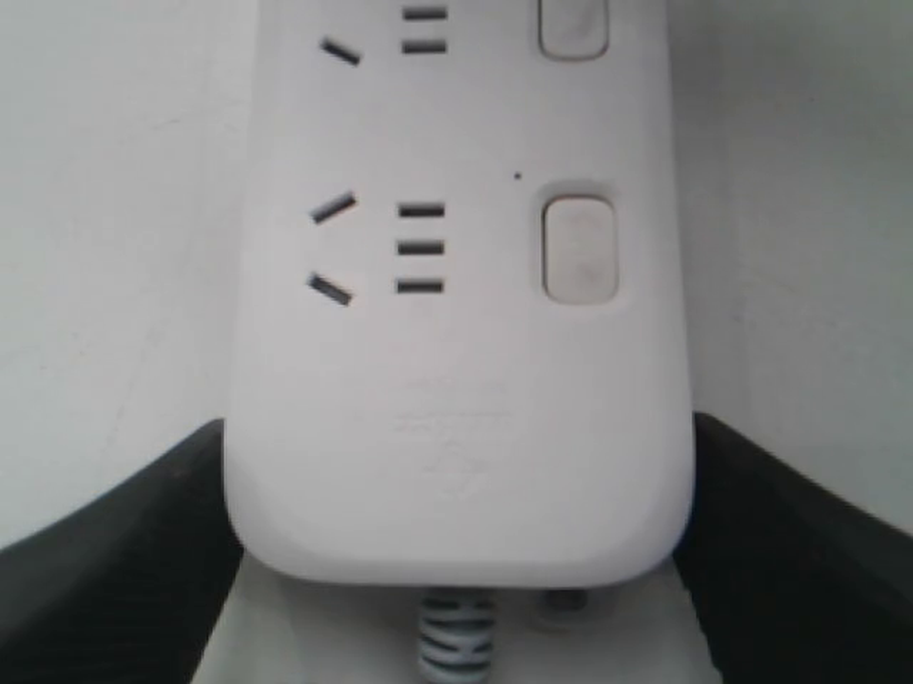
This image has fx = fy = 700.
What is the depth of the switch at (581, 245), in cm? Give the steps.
Real size ≈ 1.7 cm
Edges: (581, 197), (581, 304)
Size in the image = 304 - 197 = 107 px
Depth = focal length · real size / size in the image = 700 · 1.7 / 107 = 11.1 cm
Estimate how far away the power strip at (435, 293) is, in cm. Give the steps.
Real size ≈ 7.0 cm
Edges: (240, 293), (681, 293)
Size in the image = 681 - 240 = 441 px
Depth = focal length · real size / size in the image = 700 · 7.0 / 441 = 11.1 cm
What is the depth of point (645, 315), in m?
0.107
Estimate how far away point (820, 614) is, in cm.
8.1
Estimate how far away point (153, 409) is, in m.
0.138
